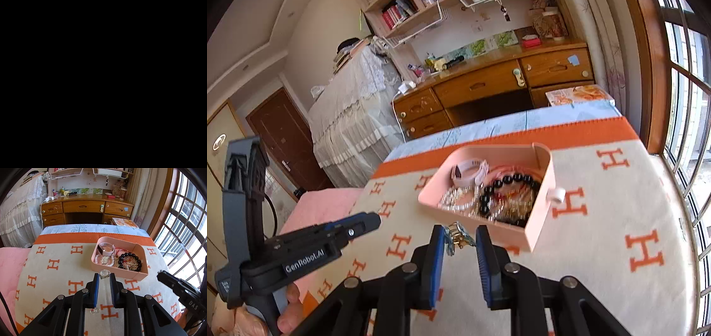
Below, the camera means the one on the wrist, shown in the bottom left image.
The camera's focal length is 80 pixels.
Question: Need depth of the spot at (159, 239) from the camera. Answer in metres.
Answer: 0.791

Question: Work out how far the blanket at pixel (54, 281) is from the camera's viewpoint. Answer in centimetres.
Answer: 20.6

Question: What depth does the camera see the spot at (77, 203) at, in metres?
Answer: 0.725

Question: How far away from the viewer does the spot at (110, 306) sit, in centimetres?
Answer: 18.6

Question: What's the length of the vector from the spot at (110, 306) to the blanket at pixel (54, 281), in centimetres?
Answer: 18.2

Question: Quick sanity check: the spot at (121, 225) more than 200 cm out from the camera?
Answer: no

